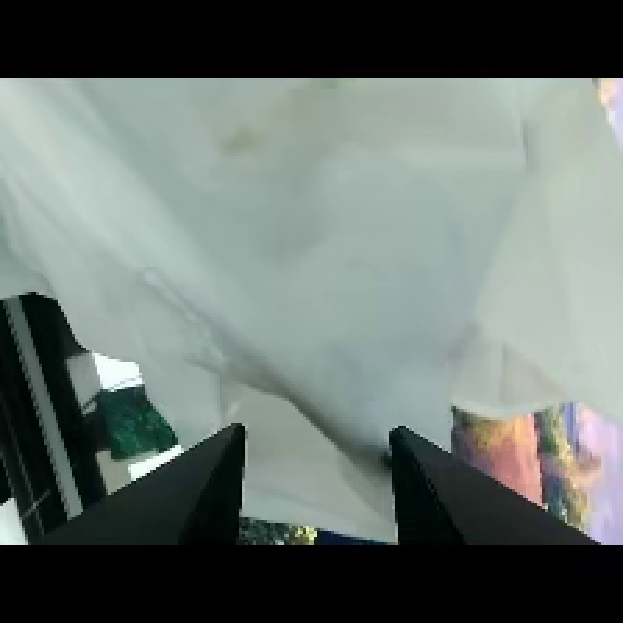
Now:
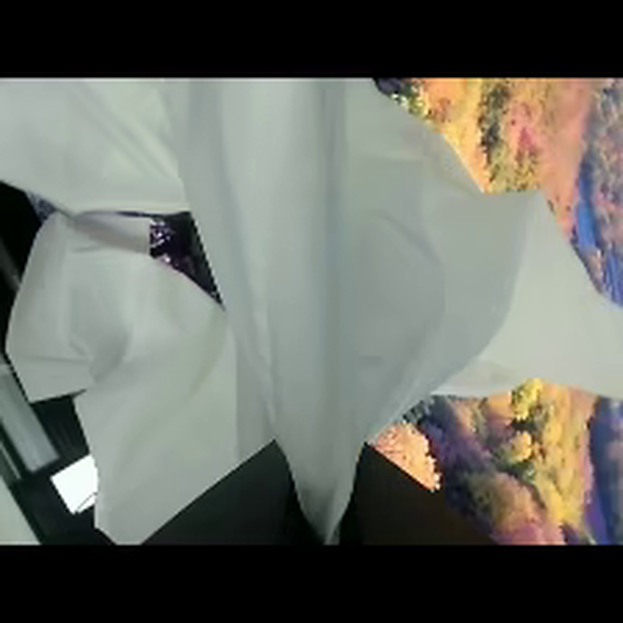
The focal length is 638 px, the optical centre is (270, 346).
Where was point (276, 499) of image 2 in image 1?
on the gripper
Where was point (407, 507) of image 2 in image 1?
on the gripper
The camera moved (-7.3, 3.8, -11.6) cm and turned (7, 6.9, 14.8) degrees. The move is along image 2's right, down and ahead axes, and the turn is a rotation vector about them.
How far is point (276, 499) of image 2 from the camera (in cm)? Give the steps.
Same point in image 1: it moves with the camera, so can't triangulate
Estimated depth ≈ 12.3 cm
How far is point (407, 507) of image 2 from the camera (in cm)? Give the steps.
Same point in image 1: it moves with the camera, so can't triangulate
Estimated depth ≈ 11.8 cm
